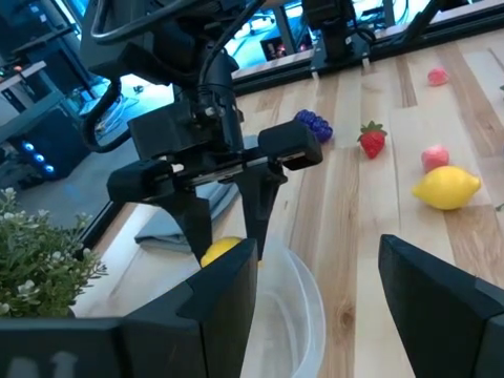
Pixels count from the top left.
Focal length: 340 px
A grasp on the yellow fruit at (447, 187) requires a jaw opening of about 48 millimeters.
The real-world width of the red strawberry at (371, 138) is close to 36 millimeters.
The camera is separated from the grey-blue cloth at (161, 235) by 445 millimeters.
